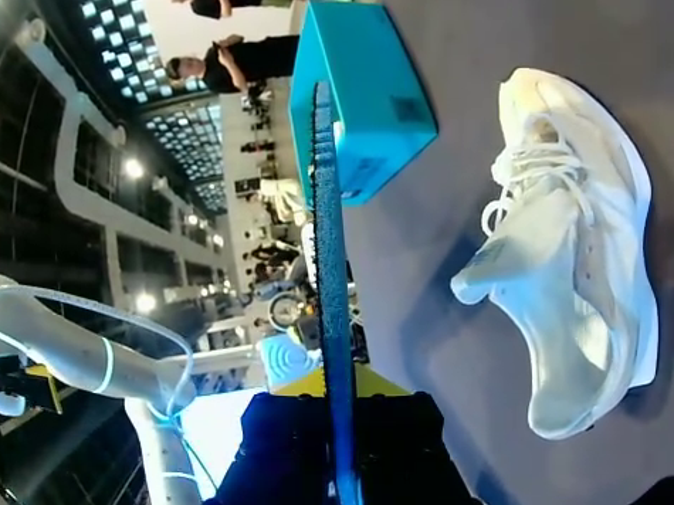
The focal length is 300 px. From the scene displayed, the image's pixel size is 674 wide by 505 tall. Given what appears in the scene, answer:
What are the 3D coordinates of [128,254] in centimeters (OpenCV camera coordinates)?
(-494.8, 3.9, 583.8)

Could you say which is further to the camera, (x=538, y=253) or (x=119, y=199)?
(x=119, y=199)

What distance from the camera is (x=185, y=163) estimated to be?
279.12 inches

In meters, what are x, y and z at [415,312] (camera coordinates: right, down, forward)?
(0.153, 0.118, 0.564)

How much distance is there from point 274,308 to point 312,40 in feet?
10.00

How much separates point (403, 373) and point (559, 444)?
461 millimetres

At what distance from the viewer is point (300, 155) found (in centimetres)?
71.2

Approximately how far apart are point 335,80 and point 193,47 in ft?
20.40

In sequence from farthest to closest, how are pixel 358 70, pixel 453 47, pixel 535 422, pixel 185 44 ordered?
pixel 185 44 → pixel 358 70 → pixel 453 47 → pixel 535 422

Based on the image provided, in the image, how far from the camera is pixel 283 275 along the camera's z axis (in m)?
3.87

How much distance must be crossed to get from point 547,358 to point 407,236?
38.1 cm

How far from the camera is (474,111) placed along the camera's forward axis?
0.30 m

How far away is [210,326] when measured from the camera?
7087 mm

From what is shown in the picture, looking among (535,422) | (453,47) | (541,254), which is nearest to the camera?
(541,254)

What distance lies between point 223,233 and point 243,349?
10.406 ft

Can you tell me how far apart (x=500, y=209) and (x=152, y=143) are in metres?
8.63

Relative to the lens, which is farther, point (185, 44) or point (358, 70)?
point (185, 44)

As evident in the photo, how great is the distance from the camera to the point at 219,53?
152.3cm

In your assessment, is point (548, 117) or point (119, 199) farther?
point (119, 199)

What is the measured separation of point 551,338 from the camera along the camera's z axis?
183 mm

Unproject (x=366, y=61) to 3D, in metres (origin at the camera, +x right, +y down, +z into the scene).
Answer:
(0.042, -0.281, 0.374)

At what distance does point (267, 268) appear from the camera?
472.2 centimetres

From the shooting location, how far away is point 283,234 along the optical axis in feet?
20.49
